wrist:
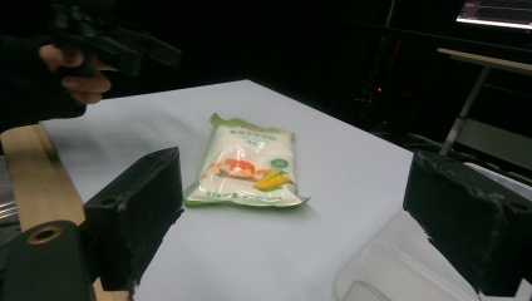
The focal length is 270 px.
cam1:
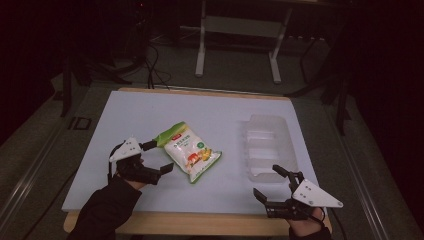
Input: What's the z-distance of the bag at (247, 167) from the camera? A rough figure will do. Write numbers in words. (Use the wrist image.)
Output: three hundred seventy millimetres
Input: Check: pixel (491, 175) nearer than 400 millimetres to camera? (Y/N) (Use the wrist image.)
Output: Y
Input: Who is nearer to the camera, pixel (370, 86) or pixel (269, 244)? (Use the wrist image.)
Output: pixel (269, 244)
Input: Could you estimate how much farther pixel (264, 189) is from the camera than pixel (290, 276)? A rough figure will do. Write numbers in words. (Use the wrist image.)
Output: eighty-two millimetres
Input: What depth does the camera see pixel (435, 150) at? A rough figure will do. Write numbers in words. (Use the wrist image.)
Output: two thousand twenty-five millimetres
